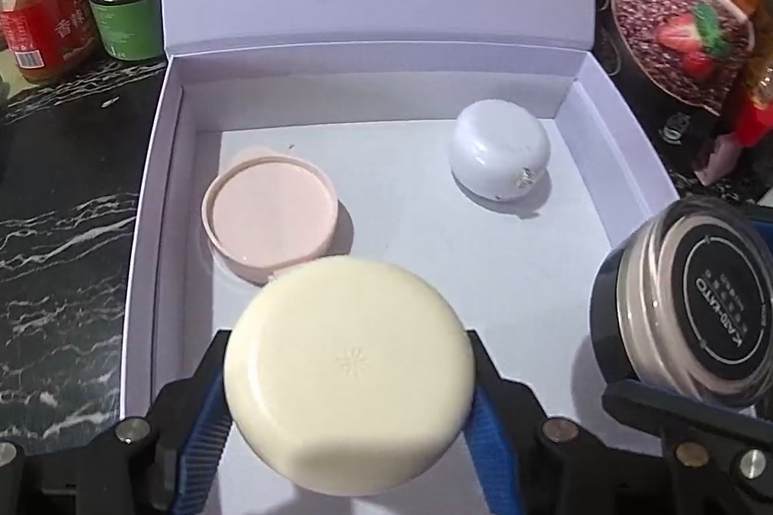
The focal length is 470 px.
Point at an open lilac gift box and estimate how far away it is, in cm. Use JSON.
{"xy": [615, 129], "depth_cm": 21.2}
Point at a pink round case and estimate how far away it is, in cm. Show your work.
Position in the image: (272, 221)
Edges: (209, 241), (332, 183)
Apparent size = sqrt((332 - 209)**2 + (241 - 183)**2) = 136 px
Actual size ~ 5.9 cm
Distance = focal length * actual size / apparent size = 470 * 5.9 / 136 = 20.4 cm
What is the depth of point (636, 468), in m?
0.065
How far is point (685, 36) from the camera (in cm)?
20.4
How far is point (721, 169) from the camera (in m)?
0.250
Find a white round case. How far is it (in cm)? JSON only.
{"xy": [498, 152], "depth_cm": 20.5}
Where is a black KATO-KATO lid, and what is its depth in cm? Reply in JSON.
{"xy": [691, 301], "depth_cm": 9.7}
